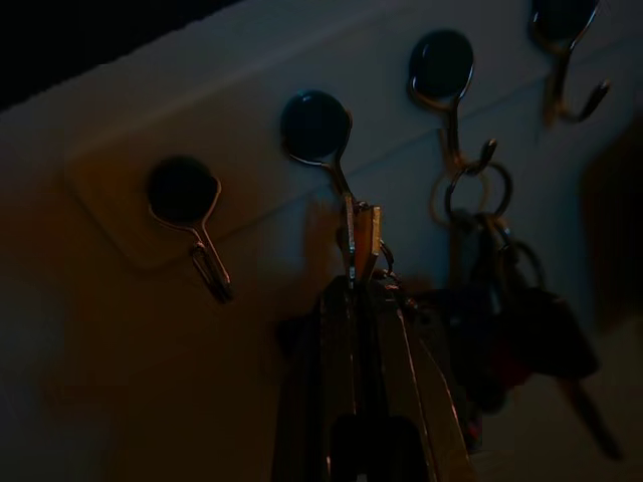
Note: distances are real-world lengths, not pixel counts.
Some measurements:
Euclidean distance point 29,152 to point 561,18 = 6in.
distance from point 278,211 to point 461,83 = 3in.
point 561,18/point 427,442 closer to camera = Point 427,442.
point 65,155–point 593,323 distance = 8in.
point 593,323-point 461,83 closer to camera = Point 461,83.
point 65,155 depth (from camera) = 4in.
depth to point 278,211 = 5in.
